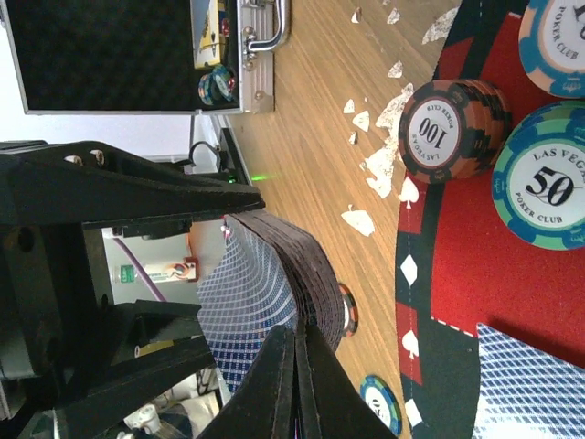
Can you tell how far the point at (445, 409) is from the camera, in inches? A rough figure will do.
Approximately 7 in

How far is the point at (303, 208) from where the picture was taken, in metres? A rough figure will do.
Approximately 0.31 m

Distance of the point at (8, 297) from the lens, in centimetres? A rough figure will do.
Approximately 10 cm

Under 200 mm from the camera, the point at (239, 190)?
Yes

